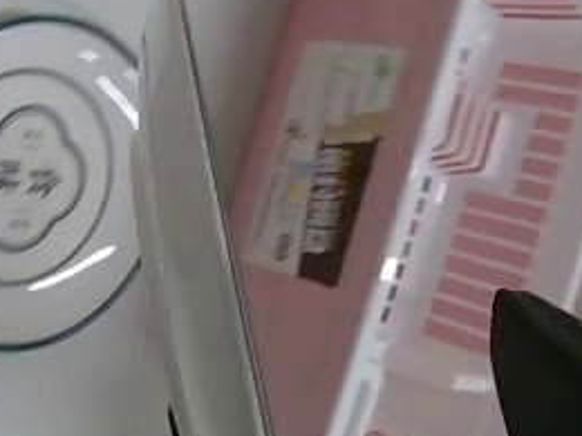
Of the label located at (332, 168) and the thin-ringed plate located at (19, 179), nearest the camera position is the thin-ringed plate.
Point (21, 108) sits 45.1cm from the camera.
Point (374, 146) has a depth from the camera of 52.0cm.
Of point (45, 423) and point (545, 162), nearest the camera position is point (45, 423).
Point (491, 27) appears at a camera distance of 78.1cm.
